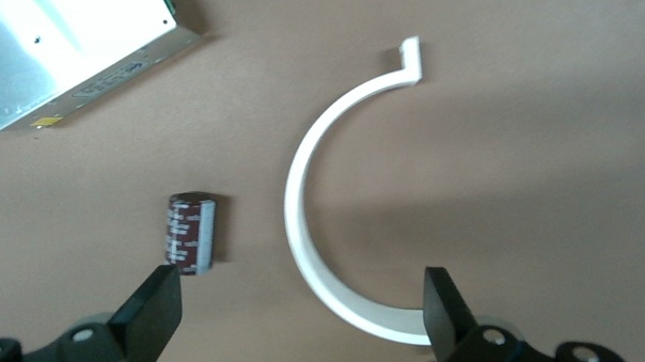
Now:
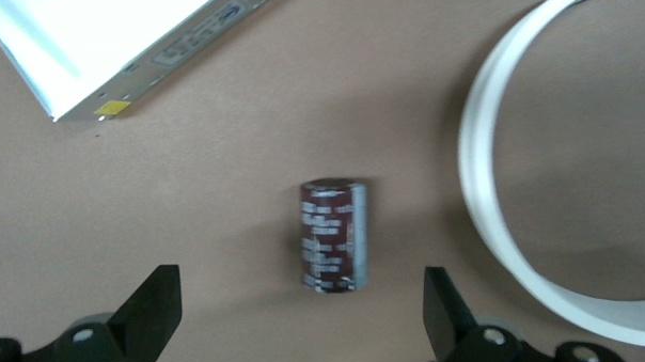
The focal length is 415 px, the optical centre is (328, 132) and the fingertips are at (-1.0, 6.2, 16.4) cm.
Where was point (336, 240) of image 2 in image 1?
[185, 238]
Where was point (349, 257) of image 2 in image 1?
[194, 252]
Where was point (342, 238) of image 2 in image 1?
[189, 238]
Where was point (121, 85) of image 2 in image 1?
[50, 110]
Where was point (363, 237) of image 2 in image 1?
[207, 238]
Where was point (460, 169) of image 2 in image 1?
[285, 200]
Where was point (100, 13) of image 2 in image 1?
[37, 61]
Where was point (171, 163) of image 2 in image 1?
[87, 166]
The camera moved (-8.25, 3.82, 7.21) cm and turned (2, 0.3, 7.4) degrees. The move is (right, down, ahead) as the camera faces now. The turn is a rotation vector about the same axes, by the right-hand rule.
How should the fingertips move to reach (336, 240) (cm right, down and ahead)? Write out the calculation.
Match in image 1: (185, 238)
Lens distortion: small
With the camera's turn undone = (185, 238) rotated by (-2, -0.3, -7.4) degrees = (197, 272)
Disparity in x = 197 - 336 = -139 px
Pixels from centre = 197 - 328 = -131 px
Depth = (focal length * move right - pixels from centre * move ahead) / disparity = (415 * (-8.25) - (-131) * 7.21) / (-139) = (-3423.75 - (-944.51)) / (-139) = -2479.24 / (-139) = 17.8 cm
Right of the camera = (x - centre x) * depth / focal length = (336 - 328) * 17.8 / 415 = 0.3 cm
Down from the camera = (y - centre y) * depth / focal length = (240 - 132) * 17.8 / 415 = 4.6 cm
Offset = (right, down, depth) - fingertips = (0.3, 4.6, 17.8) - (-1.0, 6.2, 16.4) = (1.3, -1.6, 1.4) cm
Would closing now pinch that exact spot? no
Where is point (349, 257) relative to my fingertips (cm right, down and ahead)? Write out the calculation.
Match in image 1: (194, 252)
Lens distortion: small
With the camera's turn undone = (194, 252) rotated by (-2, -0.3, -7.4) degrees = (208, 285)
Disparity in x = 208 - 349 = -141 px
Pixels from centre = 208 - 328 = -120 px
Depth = (focal length * move right - pixels from centre * move ahead) / disparity = (415 * (-8.25) - (-120) * 7.21) / (-141) = (-3423.75 - (-865.2)) / (-141) = -2558.55 / (-141) = 18.1 cm
Right of the camera = (x - centre x) * depth / focal length = (349 - 328) * 18.1 / 415 = 0.9 cm
Down from the camera = (y - centre y) * depth / focal length = (257 - 132) * 18.1 / 415 = 5.5 cm
Offset = (right, down, depth) - fingertips = (0.9, 5.5, 18.1) - (-1.0, 6.2, 16.4) = (1.9, -0.7, 1.7) cm
Would closing now pinch that exact spot? no
